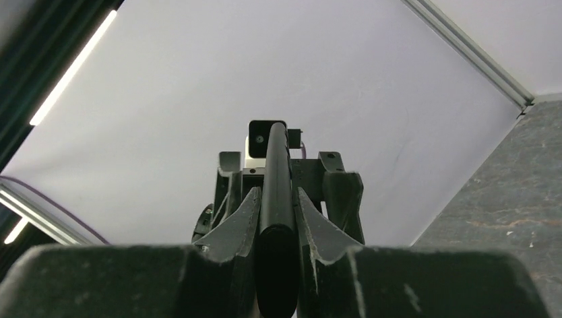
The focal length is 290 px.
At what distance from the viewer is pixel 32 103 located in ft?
7.16

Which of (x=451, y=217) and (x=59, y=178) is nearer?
(x=451, y=217)

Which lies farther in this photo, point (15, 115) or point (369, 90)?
point (15, 115)

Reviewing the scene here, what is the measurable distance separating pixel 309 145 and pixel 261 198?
63.7 cm

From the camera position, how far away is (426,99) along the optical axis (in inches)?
29.55

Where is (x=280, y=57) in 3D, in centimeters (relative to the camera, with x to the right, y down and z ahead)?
(0.0, -25.2, 72.4)

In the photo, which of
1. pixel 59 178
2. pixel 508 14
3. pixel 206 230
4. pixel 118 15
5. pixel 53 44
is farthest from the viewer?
pixel 53 44

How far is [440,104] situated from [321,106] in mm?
313

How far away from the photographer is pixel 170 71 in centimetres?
71.7

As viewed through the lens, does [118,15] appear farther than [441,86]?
No

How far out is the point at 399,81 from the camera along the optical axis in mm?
743

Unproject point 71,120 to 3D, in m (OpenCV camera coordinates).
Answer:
(-0.525, -0.095, 0.724)

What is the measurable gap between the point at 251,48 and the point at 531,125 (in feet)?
2.19

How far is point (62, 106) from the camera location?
71.9 centimetres

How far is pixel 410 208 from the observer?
0.79 metres

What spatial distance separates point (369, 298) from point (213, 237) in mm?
61

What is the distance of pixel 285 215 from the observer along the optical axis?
101mm

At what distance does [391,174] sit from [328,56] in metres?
0.35

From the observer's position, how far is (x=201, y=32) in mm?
708

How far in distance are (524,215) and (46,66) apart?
2763 mm

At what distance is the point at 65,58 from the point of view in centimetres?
216.6

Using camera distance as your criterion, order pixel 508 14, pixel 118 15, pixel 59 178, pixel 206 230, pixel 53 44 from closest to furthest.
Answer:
pixel 206 230, pixel 508 14, pixel 118 15, pixel 59 178, pixel 53 44

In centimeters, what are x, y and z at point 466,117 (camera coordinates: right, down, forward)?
(48.9, -10.9, 76.0)
